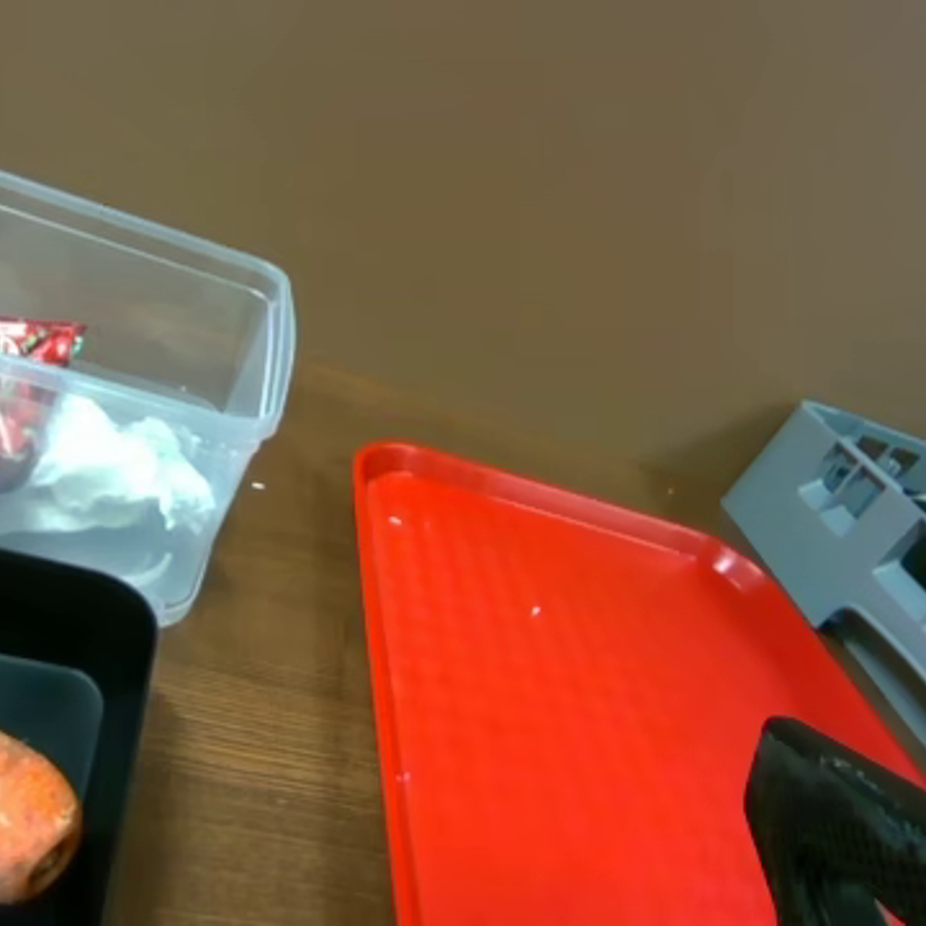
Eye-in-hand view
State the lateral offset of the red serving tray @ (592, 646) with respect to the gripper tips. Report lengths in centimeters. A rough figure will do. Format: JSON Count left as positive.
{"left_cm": -13}

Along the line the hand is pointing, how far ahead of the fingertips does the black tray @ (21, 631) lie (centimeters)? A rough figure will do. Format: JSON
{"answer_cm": 17}

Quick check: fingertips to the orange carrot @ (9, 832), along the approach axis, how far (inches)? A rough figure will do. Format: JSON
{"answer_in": 3}

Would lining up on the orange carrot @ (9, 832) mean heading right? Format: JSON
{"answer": false}

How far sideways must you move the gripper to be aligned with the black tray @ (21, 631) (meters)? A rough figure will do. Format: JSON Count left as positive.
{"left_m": 0.12}

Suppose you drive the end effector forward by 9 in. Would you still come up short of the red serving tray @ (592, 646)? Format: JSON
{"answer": true}

